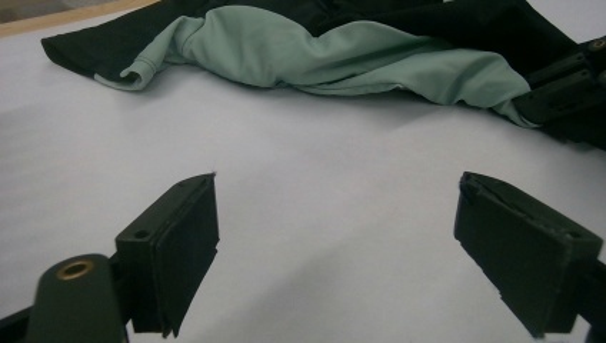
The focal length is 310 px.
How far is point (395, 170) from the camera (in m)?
0.188
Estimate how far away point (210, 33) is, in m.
0.243
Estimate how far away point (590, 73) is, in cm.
18.0
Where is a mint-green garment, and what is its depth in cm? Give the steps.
Pixel: (245, 43)
Endpoints: (149, 44), (522, 78)
Apparent size = √((522 − 149)² + (78 − 44)²) = 375 px
Actual size ≈ 27.1 cm
Depth = focal length × actual size / apparent size = 310 × 27.1 / 375 = 22.4 cm
